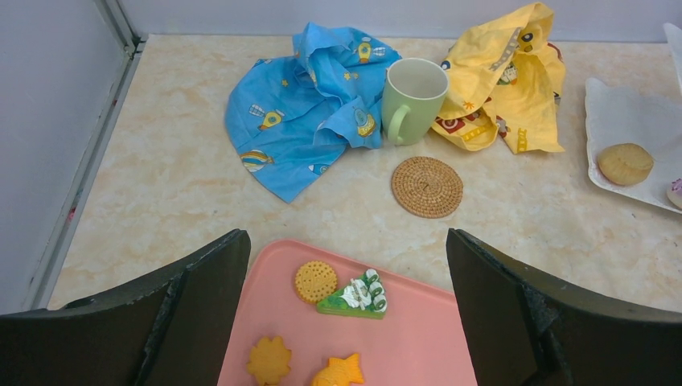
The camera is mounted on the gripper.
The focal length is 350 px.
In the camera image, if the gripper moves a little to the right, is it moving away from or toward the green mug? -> Toward.
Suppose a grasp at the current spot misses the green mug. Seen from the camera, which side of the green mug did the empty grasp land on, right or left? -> Left.
